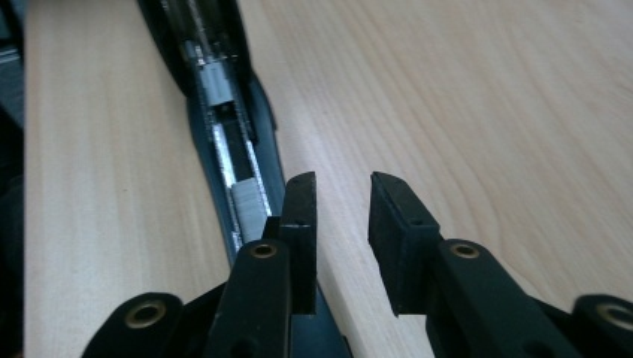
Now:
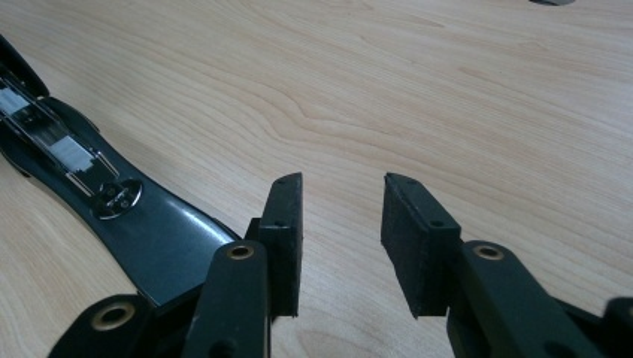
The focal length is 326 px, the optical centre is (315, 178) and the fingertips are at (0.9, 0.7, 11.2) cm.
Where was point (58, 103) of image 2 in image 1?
[255, 84]
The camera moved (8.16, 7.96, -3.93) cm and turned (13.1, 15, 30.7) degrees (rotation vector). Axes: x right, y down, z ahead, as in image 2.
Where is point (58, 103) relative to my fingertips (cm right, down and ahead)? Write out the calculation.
Same point in image 1: (255, 84)
Lens distortion: small
Corrected for the turn = (255, 84) rotated by (-13.1, -15, -30.7) degrees = (143, 223)
Disparity in y = 223 - 103 = 120 px
Pixels from centre = 223 - 178 = 45 px
Depth = (focal length * move down - pixels from centre * move ahead) / disparity = (326 * 7.96 - 45 * (-3.93)) / 120 = (2594.96 - (-176.85)) / 120 = 2771.81 / 120 = 23.1 cm
Right of the camera ~ -18.4 cm
Down from the camera ~ -5.4 cm
From the fingertips = (right, down, depth) - fingertips = (-18.4, -5.4, 23.1) - (0.9, 0.7, 11.2) = (-19.3, -6.1, 11.9) cm
If I closed now, would that point be between the fingertips? no
